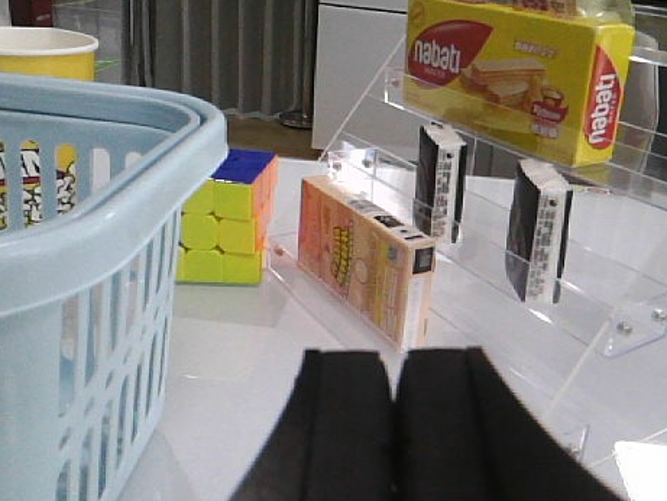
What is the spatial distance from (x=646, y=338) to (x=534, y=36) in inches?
8.04

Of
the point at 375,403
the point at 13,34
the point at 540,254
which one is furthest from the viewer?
the point at 13,34

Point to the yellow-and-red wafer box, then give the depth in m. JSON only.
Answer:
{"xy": [518, 76], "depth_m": 0.475}

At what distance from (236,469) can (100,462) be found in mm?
93

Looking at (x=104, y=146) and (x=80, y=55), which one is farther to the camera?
(x=80, y=55)

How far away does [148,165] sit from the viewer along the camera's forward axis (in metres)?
0.279

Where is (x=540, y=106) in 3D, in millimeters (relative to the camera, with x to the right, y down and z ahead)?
(138, -96, 464)

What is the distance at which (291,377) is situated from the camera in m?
0.478

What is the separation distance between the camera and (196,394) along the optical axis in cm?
45.6

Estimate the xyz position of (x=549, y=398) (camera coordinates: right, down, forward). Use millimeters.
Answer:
(142, 98, 470)

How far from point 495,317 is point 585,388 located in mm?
102

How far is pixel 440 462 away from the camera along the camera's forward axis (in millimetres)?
89

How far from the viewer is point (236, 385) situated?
46.7 cm

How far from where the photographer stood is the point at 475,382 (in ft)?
0.340

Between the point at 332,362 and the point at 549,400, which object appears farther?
the point at 549,400

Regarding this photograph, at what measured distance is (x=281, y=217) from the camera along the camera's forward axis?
0.726m

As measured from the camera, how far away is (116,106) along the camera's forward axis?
1.258 feet
